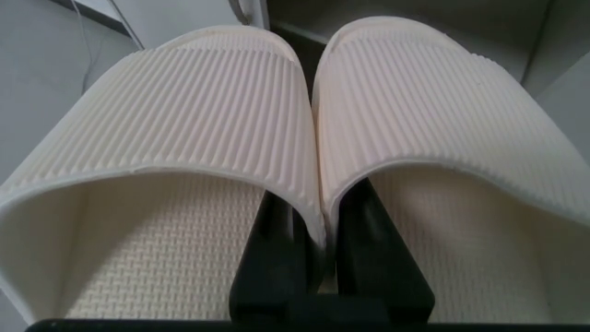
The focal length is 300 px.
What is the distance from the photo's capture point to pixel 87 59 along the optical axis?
1.342 metres

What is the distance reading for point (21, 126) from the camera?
3.968 feet
